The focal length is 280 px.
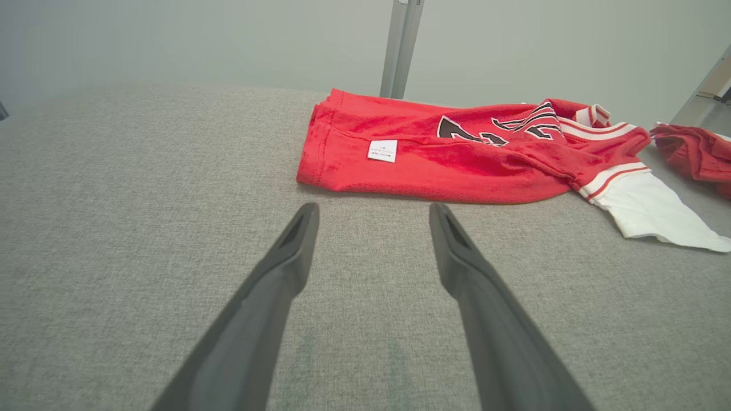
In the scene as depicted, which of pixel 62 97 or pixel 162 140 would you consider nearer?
pixel 162 140

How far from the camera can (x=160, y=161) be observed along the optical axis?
234mm

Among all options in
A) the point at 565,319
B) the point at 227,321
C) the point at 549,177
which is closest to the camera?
the point at 227,321

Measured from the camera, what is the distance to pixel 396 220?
216mm

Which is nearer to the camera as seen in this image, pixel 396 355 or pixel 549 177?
pixel 396 355

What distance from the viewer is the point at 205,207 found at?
0.202m

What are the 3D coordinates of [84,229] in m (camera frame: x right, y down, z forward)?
(-0.187, 0.022, 0.176)

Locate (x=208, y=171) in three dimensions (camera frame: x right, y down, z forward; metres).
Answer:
(-0.131, -0.021, 0.231)

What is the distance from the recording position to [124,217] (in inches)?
7.38

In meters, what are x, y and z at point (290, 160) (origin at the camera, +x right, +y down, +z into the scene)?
(-0.068, -0.034, 0.256)

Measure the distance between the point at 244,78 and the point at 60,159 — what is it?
53.4cm

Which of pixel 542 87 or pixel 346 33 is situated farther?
pixel 542 87

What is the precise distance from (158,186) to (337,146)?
5.90 inches

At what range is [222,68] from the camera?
668 mm

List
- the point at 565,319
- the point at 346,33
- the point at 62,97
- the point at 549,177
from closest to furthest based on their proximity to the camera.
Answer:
the point at 565,319 < the point at 549,177 < the point at 62,97 < the point at 346,33

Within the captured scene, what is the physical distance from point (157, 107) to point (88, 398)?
29.8 cm

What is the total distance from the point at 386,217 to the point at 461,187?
2.84 inches

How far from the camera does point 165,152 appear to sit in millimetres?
244

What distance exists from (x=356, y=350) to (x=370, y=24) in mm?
692

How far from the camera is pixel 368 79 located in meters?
0.724

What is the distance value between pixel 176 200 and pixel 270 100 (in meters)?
0.201

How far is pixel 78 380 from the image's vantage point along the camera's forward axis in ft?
0.399

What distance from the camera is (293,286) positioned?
80 millimetres
